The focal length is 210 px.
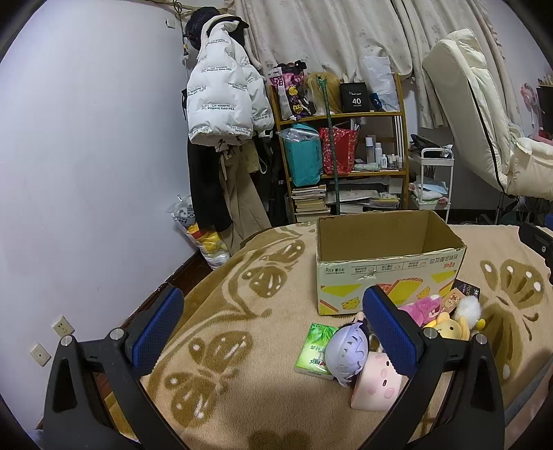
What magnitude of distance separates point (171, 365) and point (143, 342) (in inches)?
12.17

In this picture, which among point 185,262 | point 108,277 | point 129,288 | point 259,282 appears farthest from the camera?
point 185,262

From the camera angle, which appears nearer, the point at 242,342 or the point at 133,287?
the point at 242,342

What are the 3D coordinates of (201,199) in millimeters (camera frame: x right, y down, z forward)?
(-367, -135, 1040)

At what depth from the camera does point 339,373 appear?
179 millimetres

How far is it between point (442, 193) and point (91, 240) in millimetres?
1706

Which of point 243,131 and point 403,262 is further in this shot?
point 243,131

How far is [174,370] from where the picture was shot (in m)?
0.263

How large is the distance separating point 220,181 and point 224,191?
0.187ft

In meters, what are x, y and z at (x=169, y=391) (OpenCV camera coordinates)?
(-0.160, 0.255, 0.224)

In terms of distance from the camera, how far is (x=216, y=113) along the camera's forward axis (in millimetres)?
729

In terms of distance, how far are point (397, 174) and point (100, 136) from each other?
152.3 centimetres

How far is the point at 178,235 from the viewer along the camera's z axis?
3.884ft

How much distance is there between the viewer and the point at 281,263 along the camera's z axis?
1.621ft

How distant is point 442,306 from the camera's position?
25.4 centimetres

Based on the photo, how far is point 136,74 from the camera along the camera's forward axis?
772 mm

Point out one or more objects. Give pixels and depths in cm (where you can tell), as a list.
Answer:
- green tissue pack [316, 350]: 24.2 cm
- white pompom [467, 306]
- open cardboard box [387, 267]: 25.3 cm
- purple-haired doll [346, 350]: 18.3 cm
- yellow plush [448, 327]
- pink square plush [377, 384]: 16.5 cm

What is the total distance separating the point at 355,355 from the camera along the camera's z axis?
179 millimetres
